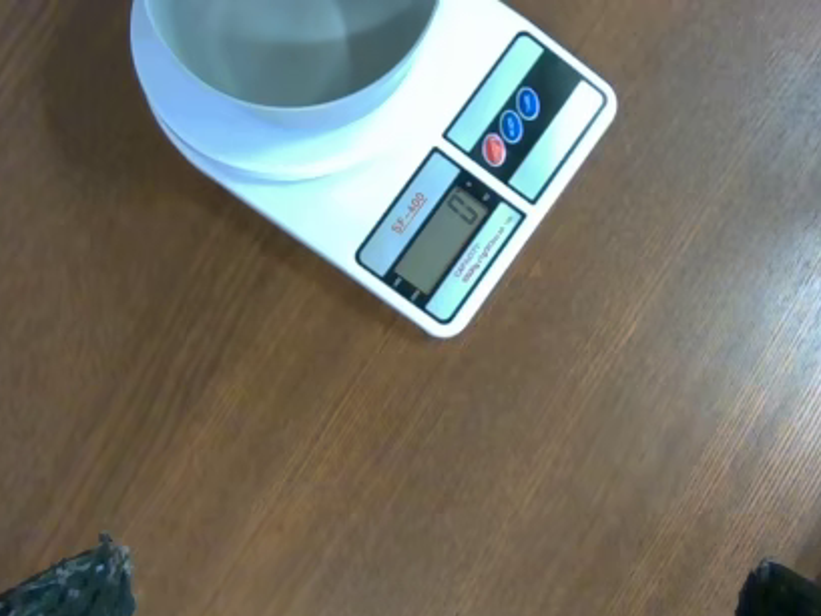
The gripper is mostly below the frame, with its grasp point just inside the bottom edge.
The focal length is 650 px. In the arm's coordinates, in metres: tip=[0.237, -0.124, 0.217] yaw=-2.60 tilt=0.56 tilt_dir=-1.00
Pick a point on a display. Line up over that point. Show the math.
Display: at (458, 217)
Spot straight below the gripper: (451, 477)
Error right in the picture ≈ 0.003 m
Error up in the picture ≈ 0.125 m
Picture right, in the arm's axes = (cos(yaw), sin(yaw)) = (cos(-2.60), sin(-2.60)) = (-0.857, -0.516)
Picture up, in the arm's axes = (-sin(yaw), cos(yaw)) = (0.516, -0.857)
Move = error right · picture right + error up · picture up = 0.003 · (-0.857, -0.516) + 0.125 · (0.516, -0.857) = (0.062, -0.109) m
Goal = tip + move = (0.237, -0.124) + (0.062, -0.109) = (0.299, -0.233) m
Length of the move = √(0.062² + (-0.109)²) = 0.125 m
Already lined up (within 0.02 m)? 0.125 ≥ 0.02, so no
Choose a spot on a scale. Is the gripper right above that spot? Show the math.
Scale: at (414, 191)
Spot straight below the gripper: (451, 477)
Error right in the picture ≈ -0.019 m
Error up in the picture ≈ 0.136 m
Picture right, in the arm's axes = (cos(yaw), sin(yaw)) = (cos(-2.60), sin(-2.60)) = (-0.857, -0.516)
Picture up, in the arm's axes = (-sin(yaw), cos(yaw)) = (0.516, -0.857)
Move = error right · picture right + error up · picture up = -0.019 · (-0.857, -0.516) + 0.136 · (0.516, -0.857) = (0.086, -0.107) m
Goal = tip + move = (0.237, -0.124) + (0.086, -0.107) = (0.323, -0.231) m
Length of the move = √(0.086² + (-0.107)²) = 0.137 m
Lined up (within 0.02 m)? 0.137 ≥ 0.02, so no
